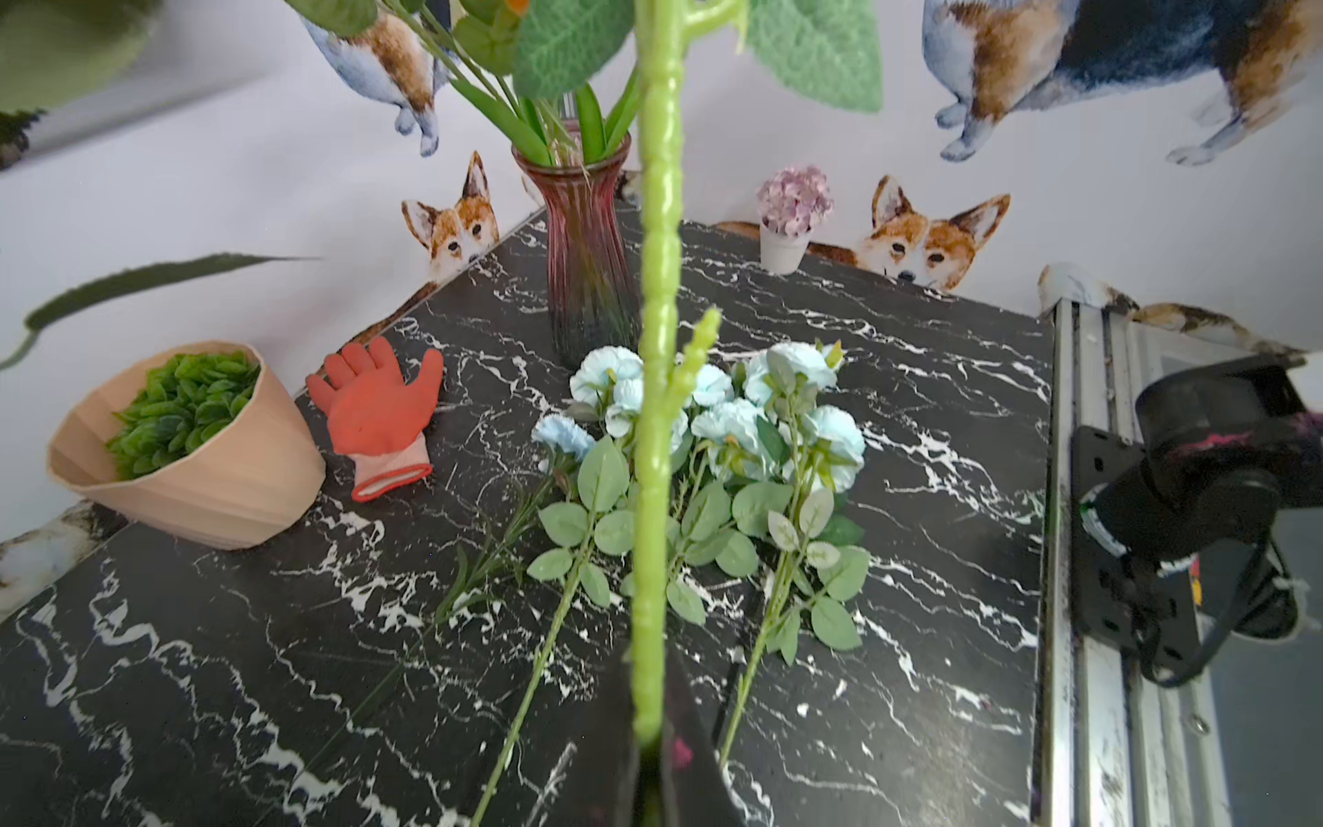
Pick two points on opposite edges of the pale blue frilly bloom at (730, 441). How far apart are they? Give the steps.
True span ≈ 6.3 cm
Opposite edges: (723, 401), (736, 473)
Span in the image = √((736 − 723)² + (473 − 401)²) = 73 px
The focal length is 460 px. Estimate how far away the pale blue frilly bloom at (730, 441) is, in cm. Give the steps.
Distance from the camera = focal length × true span ÷ span in the image = 460 × 6.3 ÷ 73 = 39.7 cm
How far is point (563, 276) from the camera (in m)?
0.437
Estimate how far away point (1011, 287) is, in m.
0.585
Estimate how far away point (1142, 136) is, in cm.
44.4
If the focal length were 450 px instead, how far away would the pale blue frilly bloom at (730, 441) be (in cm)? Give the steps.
Distance from the camera = focal length × true span ÷ span in the image = 450 × 6.3 ÷ 73 = 38.8 cm
